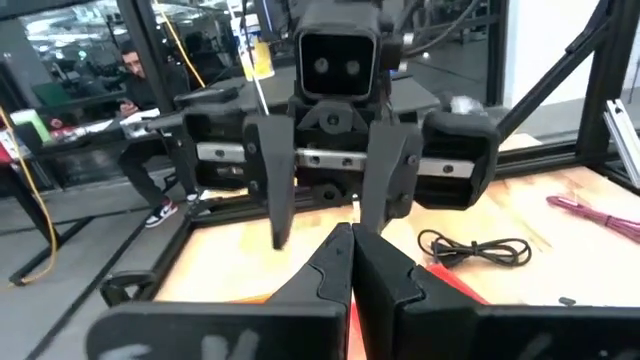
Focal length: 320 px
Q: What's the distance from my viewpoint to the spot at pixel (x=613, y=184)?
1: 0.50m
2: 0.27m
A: 1: 0.50m
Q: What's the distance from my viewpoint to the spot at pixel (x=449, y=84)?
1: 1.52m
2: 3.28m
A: 2: 3.28m
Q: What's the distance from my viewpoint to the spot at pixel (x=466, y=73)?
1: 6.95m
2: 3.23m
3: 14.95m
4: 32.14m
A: 2: 3.23m
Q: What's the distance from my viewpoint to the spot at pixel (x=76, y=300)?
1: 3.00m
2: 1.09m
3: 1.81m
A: 3: 1.81m
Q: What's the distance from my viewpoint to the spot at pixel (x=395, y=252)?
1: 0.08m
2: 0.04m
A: 1: 0.08m
